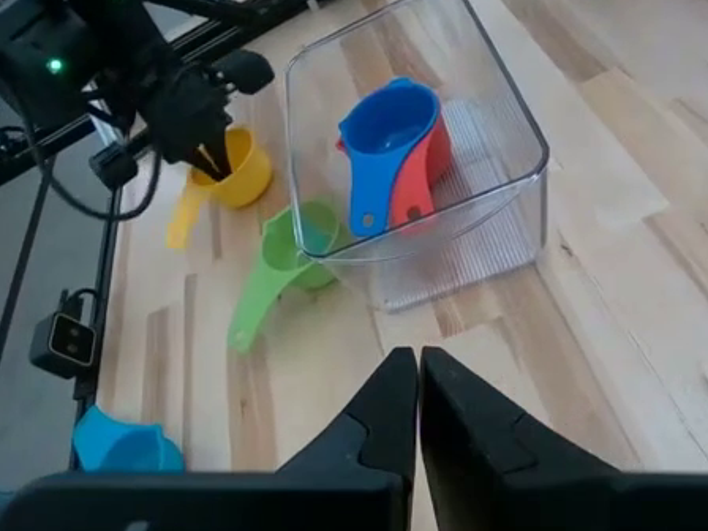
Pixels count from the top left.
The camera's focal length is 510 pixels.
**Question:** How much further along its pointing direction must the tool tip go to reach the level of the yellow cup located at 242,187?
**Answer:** roughly 41.2cm

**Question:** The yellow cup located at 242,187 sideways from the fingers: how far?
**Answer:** left: 13.6cm

